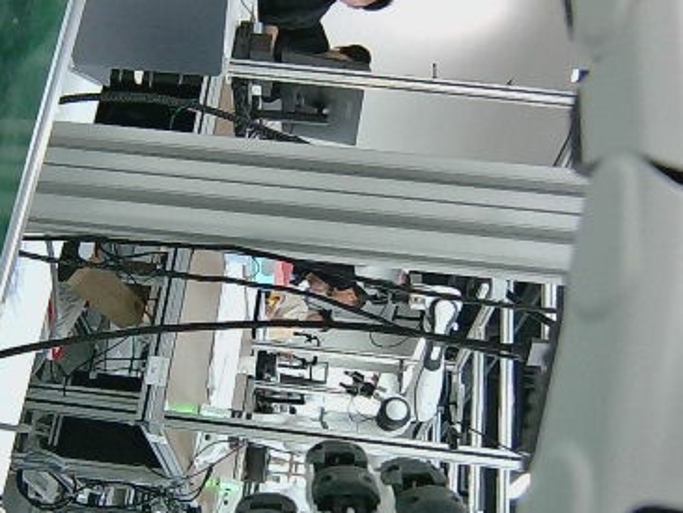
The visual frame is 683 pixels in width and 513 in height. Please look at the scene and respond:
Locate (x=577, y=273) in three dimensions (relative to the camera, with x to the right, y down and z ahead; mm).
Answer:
(21, 2, 80)

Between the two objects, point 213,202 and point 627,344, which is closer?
point 627,344

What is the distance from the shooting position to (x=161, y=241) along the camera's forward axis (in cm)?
46.6

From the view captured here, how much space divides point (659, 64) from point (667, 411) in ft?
0.104

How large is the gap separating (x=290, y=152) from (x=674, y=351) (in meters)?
0.401

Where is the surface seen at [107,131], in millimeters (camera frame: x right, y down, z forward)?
(-125, -67, 459)

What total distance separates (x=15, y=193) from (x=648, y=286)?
0.916 feet

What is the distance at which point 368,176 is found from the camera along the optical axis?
1.520 feet

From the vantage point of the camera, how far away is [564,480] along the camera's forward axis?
73 mm

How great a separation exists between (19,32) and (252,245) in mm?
187

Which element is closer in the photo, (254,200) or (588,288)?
(588,288)

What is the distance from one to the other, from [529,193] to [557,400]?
39.8cm

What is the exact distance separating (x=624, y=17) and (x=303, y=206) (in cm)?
37.1

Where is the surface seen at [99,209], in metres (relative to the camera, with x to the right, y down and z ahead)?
(-0.128, -0.025, 0.452)

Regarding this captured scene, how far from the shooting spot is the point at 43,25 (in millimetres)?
329

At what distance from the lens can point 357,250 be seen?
0.462 m

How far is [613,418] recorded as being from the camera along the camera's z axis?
0.071 metres

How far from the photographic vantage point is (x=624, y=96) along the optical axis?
0.271 ft

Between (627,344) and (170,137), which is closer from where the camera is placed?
(627,344)

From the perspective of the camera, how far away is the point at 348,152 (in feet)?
1.539

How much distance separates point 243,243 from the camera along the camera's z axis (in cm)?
46.4
